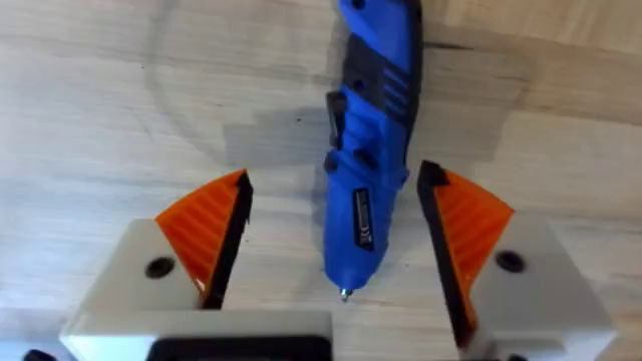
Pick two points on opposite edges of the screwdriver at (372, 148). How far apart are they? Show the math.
Actual size ≈ 4.6 cm
Endpoints: (332, 145), (406, 152)
Size in the image = √((406 − 332)² + (152 − 145)²) = 74 px
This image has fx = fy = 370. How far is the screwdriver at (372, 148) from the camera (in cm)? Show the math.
Depth = focal length × actual size ÷ size in the image = 370 × 4.6 ÷ 74 = 23.0 cm
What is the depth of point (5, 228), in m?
0.27
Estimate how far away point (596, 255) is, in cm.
32.3
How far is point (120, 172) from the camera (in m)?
0.26
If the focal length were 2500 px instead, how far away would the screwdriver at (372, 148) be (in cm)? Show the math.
Depth = focal length × actual size ÷ size in the image = 2500 × 4.6 ÷ 74 = 155.4 cm
